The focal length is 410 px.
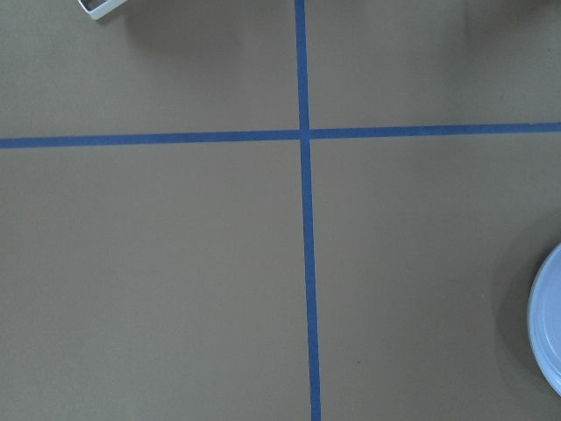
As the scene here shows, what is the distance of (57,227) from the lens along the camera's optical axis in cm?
40.2

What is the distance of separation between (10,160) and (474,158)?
1.526 ft

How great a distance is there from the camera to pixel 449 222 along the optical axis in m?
0.414

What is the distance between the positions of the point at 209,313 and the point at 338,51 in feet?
0.964

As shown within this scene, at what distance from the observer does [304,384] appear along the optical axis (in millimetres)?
409

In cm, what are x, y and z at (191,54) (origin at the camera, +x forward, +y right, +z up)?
(40.7, -8.9, 15.8)

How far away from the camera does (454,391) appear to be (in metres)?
0.414

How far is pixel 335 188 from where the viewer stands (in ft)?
1.347

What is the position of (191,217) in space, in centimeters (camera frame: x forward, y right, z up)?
(40.6, -8.9, -0.5)

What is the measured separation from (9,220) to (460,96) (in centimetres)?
46.9

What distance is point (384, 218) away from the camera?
41.2 cm

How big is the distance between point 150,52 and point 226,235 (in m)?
0.198

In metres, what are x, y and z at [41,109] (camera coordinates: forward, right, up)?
(0.402, -0.237, 0.102)

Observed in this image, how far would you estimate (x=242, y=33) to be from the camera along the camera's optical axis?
1.342 feet

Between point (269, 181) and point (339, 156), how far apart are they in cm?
7.5

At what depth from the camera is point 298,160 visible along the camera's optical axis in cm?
41.0

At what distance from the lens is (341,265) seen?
411 millimetres

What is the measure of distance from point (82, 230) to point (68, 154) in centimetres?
7.6
